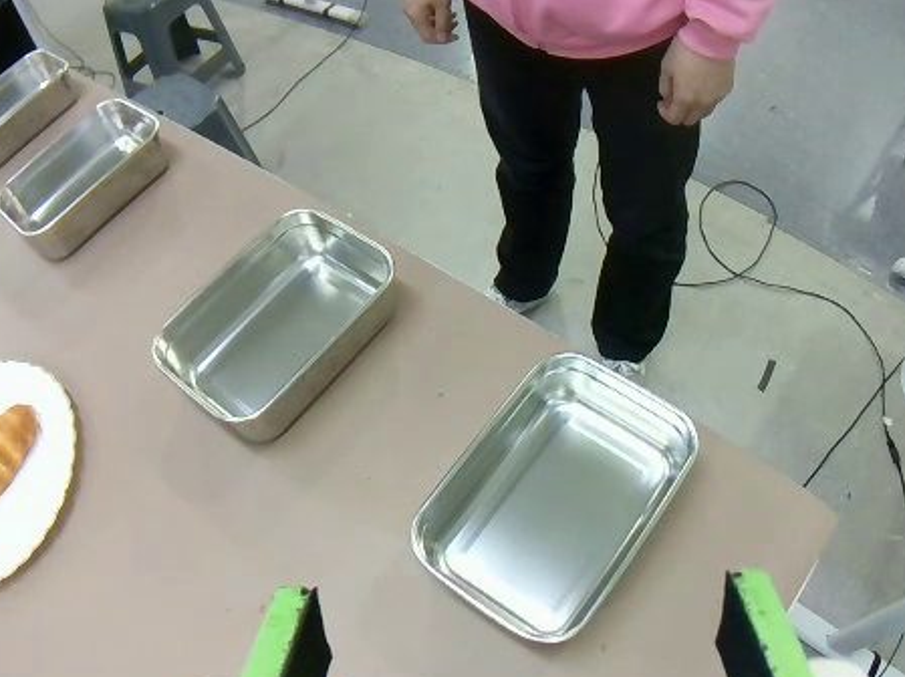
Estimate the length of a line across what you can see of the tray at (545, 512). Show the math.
Real size ≈ 13.0 cm
Opposite edges: (478, 438), (636, 551)
Apparent size = √((636 − 478)² + (551 − 438)²) = 194 px
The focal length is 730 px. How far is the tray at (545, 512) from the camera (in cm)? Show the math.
Distance = focal length × real size / apparent size = 730 × 13.0 / 194 = 48.9 cm
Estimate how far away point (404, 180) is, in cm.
195.3
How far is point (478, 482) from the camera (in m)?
0.509
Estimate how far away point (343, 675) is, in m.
0.462
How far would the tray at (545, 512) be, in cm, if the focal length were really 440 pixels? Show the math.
Distance = focal length × real size / apparent size = 440 × 13.0 / 194 = 29.5 cm
